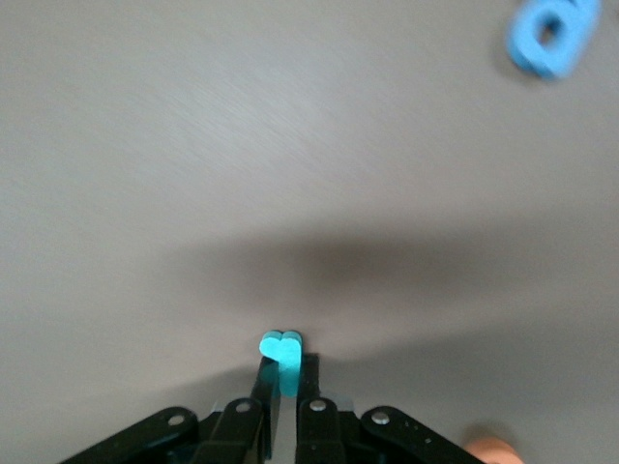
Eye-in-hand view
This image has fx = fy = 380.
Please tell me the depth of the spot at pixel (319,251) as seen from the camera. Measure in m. Roughly 0.153 m.
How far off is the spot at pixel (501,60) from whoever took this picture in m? Estimated at 0.142 m.
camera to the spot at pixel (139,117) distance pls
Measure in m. It's roughly 0.148 m from the lens.
